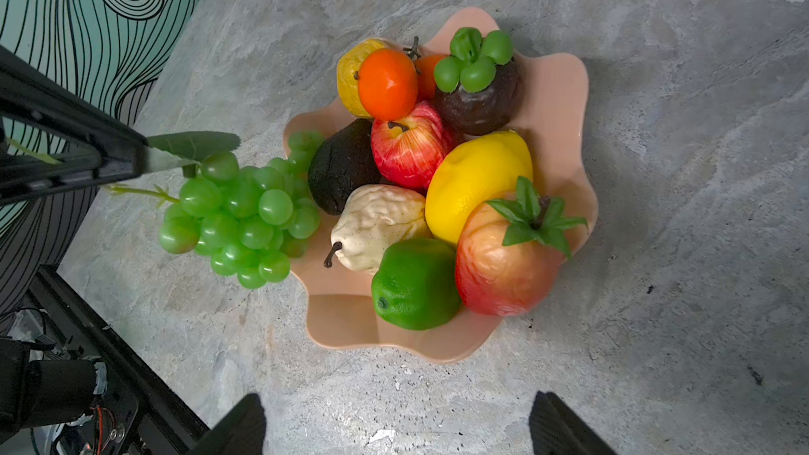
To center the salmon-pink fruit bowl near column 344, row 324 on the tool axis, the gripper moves 3.4 cm left and 8.0 cm down.
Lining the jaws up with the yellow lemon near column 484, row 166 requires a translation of 5.6 cm right and 2.2 cm up.
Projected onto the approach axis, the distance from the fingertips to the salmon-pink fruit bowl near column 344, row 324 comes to 11.8 cm.
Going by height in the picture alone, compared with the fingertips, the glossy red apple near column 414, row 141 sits higher.
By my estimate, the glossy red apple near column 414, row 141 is 23.7 cm from the camera.
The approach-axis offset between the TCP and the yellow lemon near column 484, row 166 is 13.4 cm.
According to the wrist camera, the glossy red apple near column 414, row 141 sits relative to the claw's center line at 2.6 cm up.
